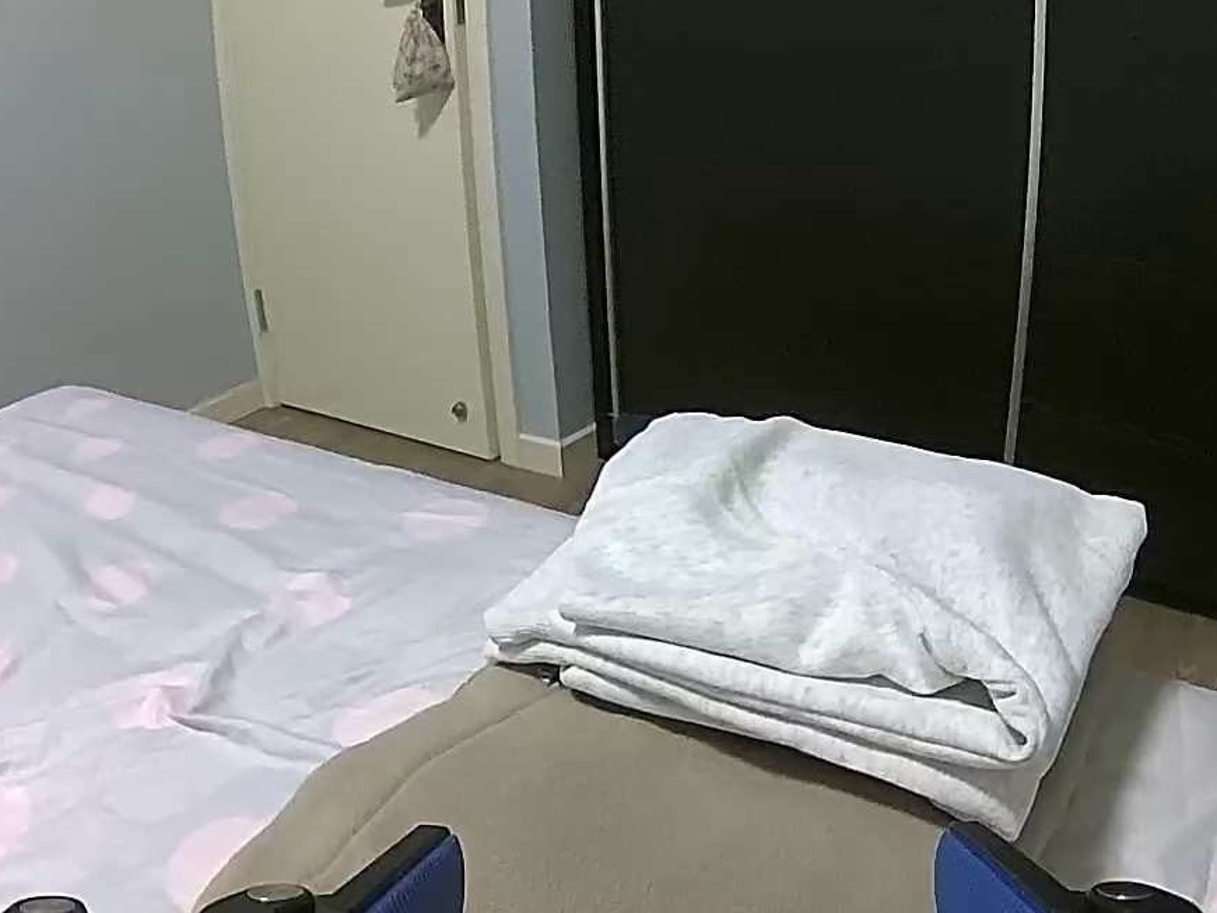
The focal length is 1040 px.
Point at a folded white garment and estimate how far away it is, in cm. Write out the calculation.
Position in the image: (824, 579)
Edges: (585, 507), (1087, 675)
Size in pixels = √((1087 − 585)² + (675 − 507)²) = 529 px
Physical size ≈ 24.8 cm
Depth = focal length × physical size ÷ size in pixels = 1040 × 24.8 ÷ 529 = 48.8 cm
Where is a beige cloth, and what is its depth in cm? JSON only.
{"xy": [684, 905], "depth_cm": 37.2}
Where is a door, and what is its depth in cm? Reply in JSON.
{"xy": [365, 80], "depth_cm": 169.5}
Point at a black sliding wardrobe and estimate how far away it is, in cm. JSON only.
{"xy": [1119, 151], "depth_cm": 115.5}
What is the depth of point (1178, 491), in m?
1.330
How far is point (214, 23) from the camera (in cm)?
183.7
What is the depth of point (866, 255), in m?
1.429
